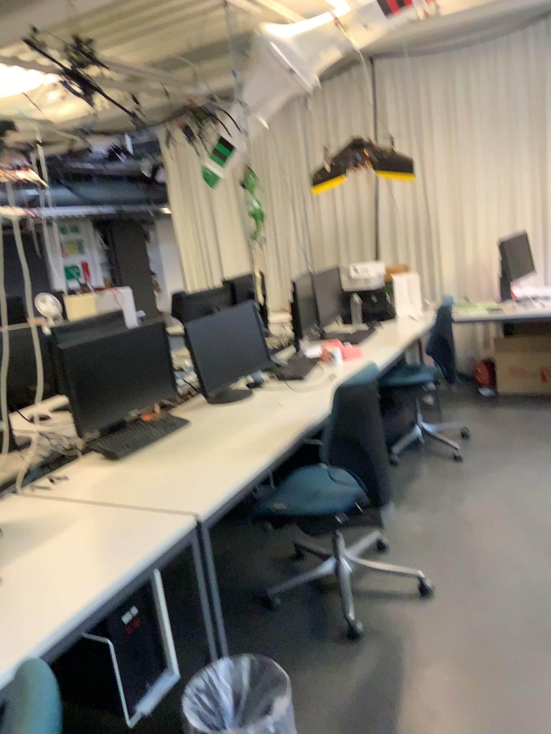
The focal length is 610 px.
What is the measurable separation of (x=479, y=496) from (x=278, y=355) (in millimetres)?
1373

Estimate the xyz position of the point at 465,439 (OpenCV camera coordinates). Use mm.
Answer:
(1258, 494, 4082)

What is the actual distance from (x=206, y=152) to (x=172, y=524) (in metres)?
1.95

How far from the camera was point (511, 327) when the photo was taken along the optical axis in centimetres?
474

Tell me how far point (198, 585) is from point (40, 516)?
559 mm

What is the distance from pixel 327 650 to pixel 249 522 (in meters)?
0.62

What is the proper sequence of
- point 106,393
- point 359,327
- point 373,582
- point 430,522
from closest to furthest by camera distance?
1. point 106,393
2. point 373,582
3. point 430,522
4. point 359,327

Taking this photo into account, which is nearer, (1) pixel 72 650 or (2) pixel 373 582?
(1) pixel 72 650

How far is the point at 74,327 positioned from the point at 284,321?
62.4 inches

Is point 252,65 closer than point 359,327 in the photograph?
Yes

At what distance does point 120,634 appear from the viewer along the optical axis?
1.83 m

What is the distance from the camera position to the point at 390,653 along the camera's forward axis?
220 cm

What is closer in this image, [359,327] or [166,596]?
[166,596]

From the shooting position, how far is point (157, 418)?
2.89m

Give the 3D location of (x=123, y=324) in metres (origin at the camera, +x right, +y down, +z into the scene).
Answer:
(-0.70, -0.19, 2.79)

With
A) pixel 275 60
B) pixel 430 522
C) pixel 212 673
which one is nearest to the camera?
pixel 212 673

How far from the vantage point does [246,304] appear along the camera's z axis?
3348 mm

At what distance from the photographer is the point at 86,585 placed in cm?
153

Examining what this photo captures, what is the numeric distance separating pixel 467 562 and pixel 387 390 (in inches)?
38.6

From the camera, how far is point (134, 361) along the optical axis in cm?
259

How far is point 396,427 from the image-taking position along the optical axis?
11.7 ft

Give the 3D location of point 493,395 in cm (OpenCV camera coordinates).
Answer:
(173, 25, 487)

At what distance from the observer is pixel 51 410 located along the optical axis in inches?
99.8
